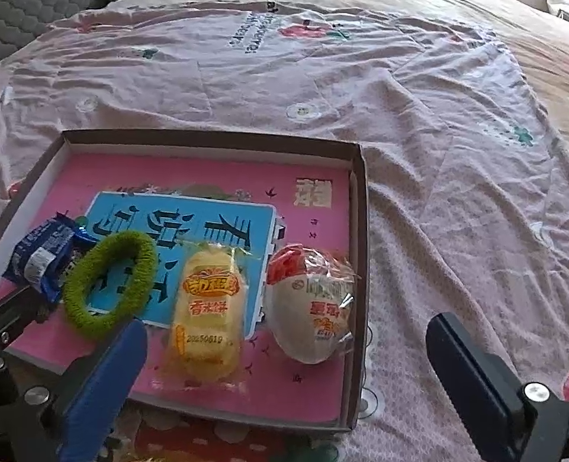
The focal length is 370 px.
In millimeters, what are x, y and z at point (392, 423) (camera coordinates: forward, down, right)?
(187, 114, 63)

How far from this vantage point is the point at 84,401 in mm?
72

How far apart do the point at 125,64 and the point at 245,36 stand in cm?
18.9

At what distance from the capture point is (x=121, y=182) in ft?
1.02

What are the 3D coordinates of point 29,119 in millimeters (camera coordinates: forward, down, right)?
(384, -146, -345)

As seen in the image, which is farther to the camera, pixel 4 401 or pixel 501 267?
pixel 501 267

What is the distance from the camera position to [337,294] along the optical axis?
0.627 ft

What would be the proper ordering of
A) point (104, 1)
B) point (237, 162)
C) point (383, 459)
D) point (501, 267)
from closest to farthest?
1. point (383, 459)
2. point (501, 267)
3. point (237, 162)
4. point (104, 1)

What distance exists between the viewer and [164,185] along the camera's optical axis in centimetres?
30.7

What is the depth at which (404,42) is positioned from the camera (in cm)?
50.6

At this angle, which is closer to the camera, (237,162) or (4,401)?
(4,401)

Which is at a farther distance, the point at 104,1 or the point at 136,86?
the point at 104,1

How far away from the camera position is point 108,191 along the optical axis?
11.98 inches

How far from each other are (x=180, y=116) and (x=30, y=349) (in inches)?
10.69

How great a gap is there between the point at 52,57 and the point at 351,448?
2.322ft

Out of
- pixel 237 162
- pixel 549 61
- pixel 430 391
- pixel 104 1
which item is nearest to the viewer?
pixel 430 391

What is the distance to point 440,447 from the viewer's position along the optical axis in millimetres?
172

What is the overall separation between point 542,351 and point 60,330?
0.35m

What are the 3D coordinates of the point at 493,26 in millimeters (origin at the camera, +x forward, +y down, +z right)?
(679, -498, 514)

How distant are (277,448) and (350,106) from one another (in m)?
0.32

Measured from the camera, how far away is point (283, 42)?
48.7cm

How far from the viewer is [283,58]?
438mm

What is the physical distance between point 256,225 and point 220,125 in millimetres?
131
